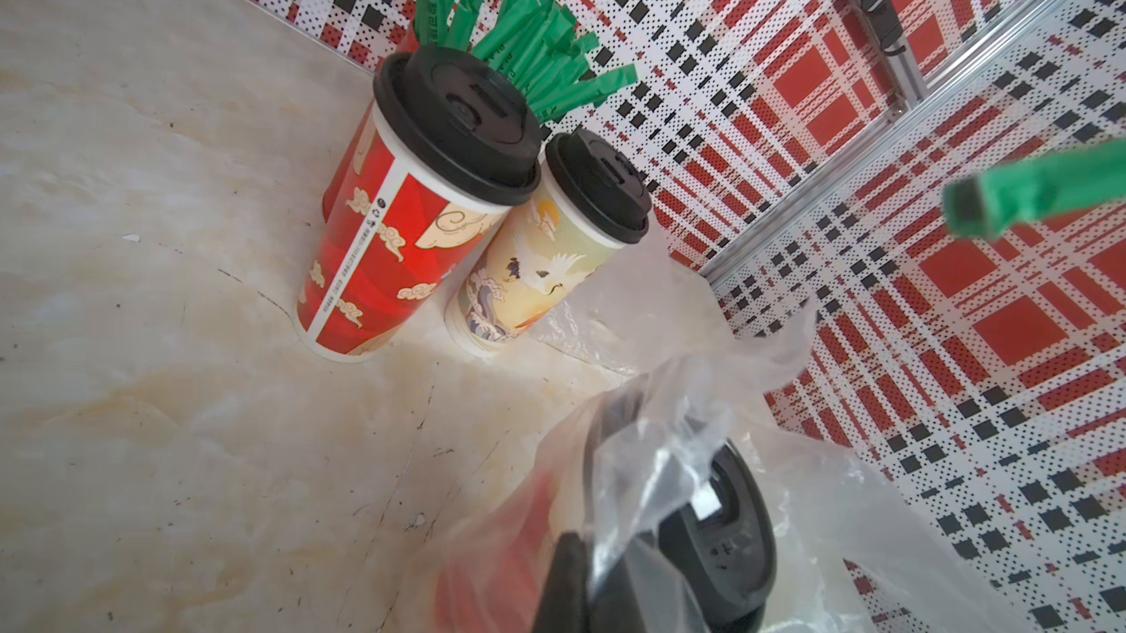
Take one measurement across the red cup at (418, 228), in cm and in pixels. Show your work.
Real span ~ 17.9 cm
Opposite edges: (371, 351), (483, 62)
Span in the image = sqrt((483 - 371)**2 + (351 - 62)**2) = 310 px
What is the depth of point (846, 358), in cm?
75.1
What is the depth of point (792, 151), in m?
0.803
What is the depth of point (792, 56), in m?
0.668
